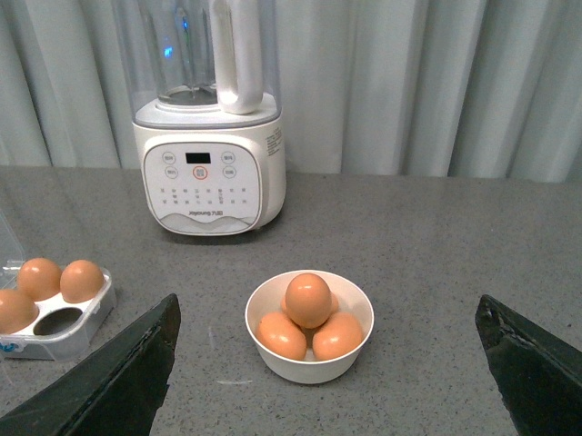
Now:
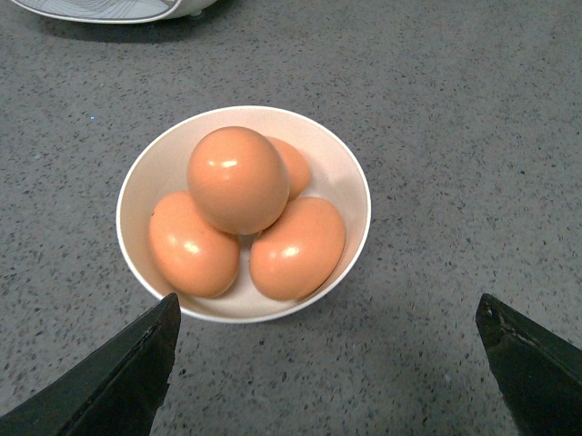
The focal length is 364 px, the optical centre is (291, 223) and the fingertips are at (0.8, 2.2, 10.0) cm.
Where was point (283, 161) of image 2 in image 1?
[329, 290]
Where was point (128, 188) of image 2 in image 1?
[249, 309]
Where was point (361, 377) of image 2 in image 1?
[384, 414]
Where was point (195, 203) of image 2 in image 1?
[286, 312]
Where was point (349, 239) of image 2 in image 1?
[363, 330]
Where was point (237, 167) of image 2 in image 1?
[311, 288]
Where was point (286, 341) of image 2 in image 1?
[336, 396]
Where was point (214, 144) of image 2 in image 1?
[299, 280]
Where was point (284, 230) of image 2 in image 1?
[329, 325]
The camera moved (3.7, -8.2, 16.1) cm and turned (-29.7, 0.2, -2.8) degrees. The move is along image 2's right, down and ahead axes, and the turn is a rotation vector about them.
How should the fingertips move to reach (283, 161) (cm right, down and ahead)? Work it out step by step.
Same point in image 1: (329, 290)
Lens distortion: small
Without the rotation = (329, 290) rotated by (29.7, -0.2, 2.8) degrees = (331, 98)
Parallax in y = 98 - 161 = -63 px
Pixels from centre = 98 - 223 = -125 px
Depth = (focal length * move down - pixels from centre * move ahead) / parallax = (364 * (-8.2) - (-125) * 16.1) / (-63) = (-2984.8 - (-2012.5)) / (-63) = -972.3 / (-63) = 15.4 cm
Right of the camera = (x - centre x) * depth / focal length = (283 - 291) * 15.4 / 364 = -0.3 cm
Down from the camera = (y - centre y) * depth / focal length = (161 - 223) * 15.4 / 364 = -2.6 cm
From the fingertips = (right, down, depth) - fingertips = (-0.3, -2.6, 15.4) - (0.8, 2.2, 10.0) = (-1.1, -4.8, 5.4) cm
Is that point where the fingertips would close? no
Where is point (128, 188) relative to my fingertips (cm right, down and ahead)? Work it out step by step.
Same point in image 1: (249, 309)
Lens distortion: small
Without the rotation = (249, 309) rotated by (29.7, -0.2, 2.8) degrees = (248, 114)
Parallax in x = 248 - 128 = 120 px
Pixels from centre = 248 - 291 = -43 px
Depth = (focal length * move right - pixels from centre * move ahead) / parallax = (364 * 3.7 - (-43) * 16.1) / 120 = (1346.8 - (-692.3)) / 120 = 2039.1 / 120 = 17.0 cm
Right of the camera = (x - centre x) * depth / focal length = (128 - 291) * 17.0 / 364 = -7.6 cm
Down from the camera = (y - centre y) * depth / focal length = (188 - 223) * 17.0 / 364 = -1.6 cm
From the fingertips = (right, down, depth) - fingertips = (-7.6, -1.6, 17.0) - (0.8, 2.2, 10.0) = (-8.4, -3.8, 7.0) cm
Is that point where the fingertips would close? no
